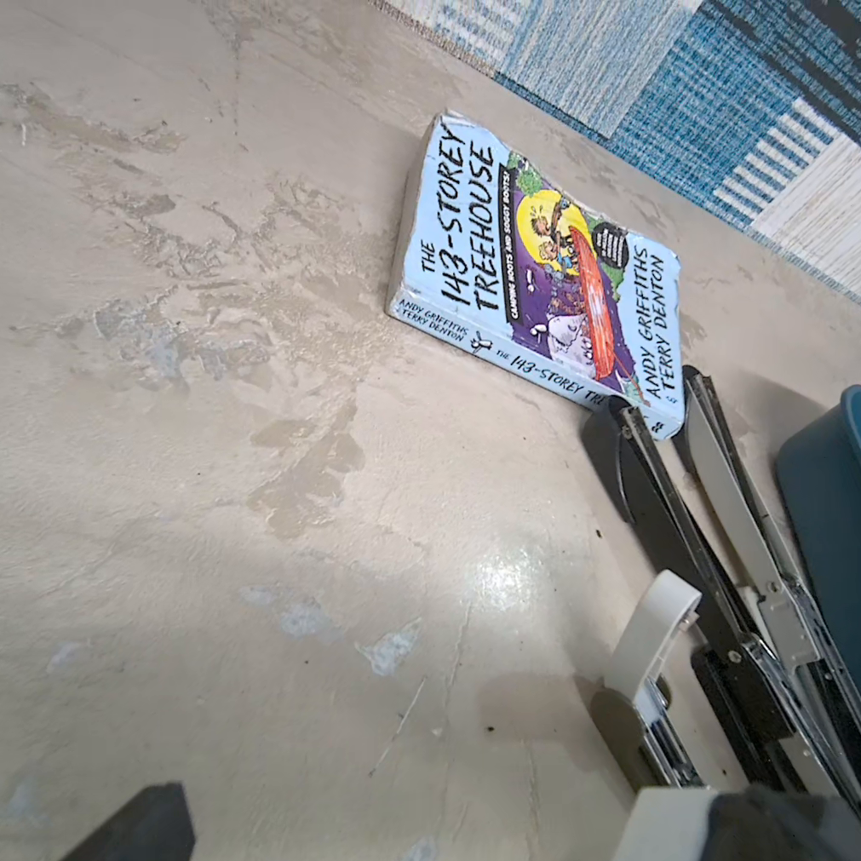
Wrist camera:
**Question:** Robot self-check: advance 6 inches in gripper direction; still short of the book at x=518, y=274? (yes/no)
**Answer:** yes

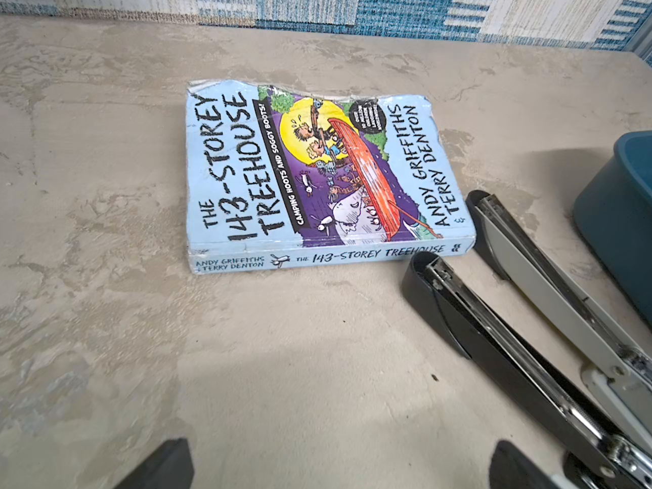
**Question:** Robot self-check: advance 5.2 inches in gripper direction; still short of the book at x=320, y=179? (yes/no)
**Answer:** yes

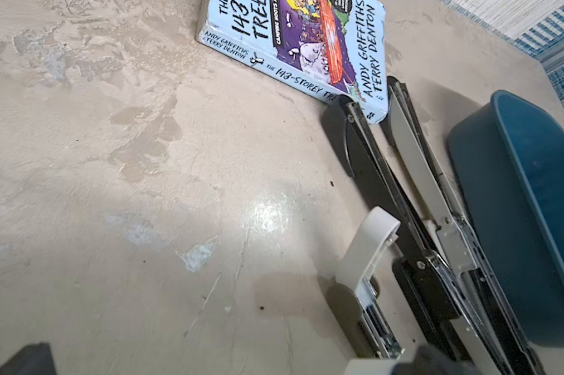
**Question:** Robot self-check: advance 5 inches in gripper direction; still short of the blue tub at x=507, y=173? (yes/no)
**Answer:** yes

